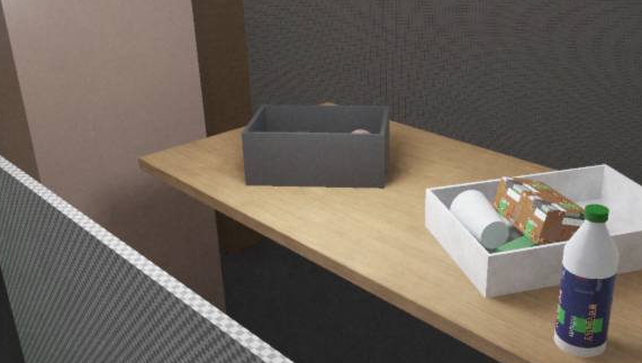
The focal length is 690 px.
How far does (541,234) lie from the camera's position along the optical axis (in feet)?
3.63

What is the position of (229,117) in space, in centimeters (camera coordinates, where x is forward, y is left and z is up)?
(268.0, 34.9, 24.7)

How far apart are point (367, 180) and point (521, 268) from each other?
47.3cm

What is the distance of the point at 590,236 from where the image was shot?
86.9 centimetres

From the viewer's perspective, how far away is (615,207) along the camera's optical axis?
131.6 cm

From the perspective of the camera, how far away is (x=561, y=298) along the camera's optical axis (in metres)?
0.92

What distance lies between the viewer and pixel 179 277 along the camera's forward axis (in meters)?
2.22

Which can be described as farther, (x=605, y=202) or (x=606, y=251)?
(x=605, y=202)

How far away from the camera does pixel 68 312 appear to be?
4.141ft

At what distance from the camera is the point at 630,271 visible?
111.3 centimetres

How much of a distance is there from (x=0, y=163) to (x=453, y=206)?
2.773 feet

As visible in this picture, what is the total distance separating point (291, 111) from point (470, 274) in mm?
676

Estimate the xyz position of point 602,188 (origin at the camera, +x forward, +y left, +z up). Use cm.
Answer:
(135.2, -56.2, -1.3)

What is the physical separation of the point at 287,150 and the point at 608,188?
654 millimetres

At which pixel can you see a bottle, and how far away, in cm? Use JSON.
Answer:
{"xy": [587, 287], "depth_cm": 87.9}

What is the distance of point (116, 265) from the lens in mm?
1005
